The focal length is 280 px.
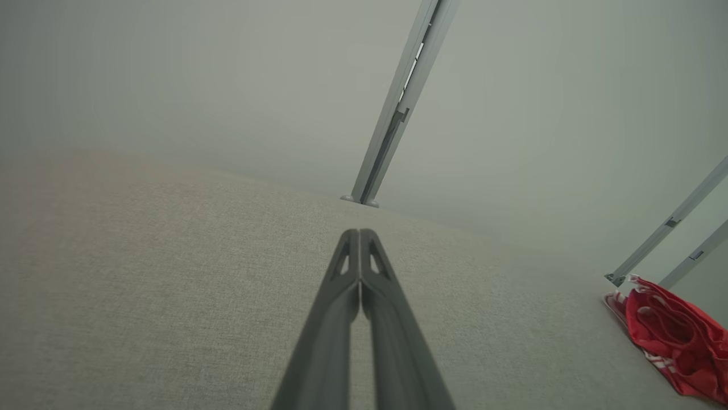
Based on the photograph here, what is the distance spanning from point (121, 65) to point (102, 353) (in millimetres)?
662

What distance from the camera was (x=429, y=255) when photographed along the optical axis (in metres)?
0.392

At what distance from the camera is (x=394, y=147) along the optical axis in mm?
725

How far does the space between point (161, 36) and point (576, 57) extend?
2.999 ft

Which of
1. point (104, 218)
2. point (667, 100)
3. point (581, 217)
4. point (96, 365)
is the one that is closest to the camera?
point (96, 365)

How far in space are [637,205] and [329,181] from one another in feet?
3.250

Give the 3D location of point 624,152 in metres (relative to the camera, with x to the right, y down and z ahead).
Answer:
(0.750, -0.185, 0.766)

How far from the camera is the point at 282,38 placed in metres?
0.569

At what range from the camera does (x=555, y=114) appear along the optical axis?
0.700 m

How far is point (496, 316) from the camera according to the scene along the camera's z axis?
1.062 feet

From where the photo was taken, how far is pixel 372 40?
58.5 centimetres

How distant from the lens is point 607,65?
0.643m

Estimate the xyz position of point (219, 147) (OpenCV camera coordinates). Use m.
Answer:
(-0.349, -0.171, 0.677)

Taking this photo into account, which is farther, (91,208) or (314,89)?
(314,89)

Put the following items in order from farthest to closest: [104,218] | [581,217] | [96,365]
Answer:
[581,217]
[104,218]
[96,365]

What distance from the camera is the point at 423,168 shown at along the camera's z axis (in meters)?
0.764

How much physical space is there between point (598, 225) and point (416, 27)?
85.7 centimetres

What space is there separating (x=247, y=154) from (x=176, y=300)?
547 mm

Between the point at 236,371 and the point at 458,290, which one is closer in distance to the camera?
the point at 236,371

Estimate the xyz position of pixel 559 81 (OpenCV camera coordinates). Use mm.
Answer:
(478, -330, 658)

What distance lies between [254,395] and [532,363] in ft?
0.880

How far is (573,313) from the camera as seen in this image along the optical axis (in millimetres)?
391
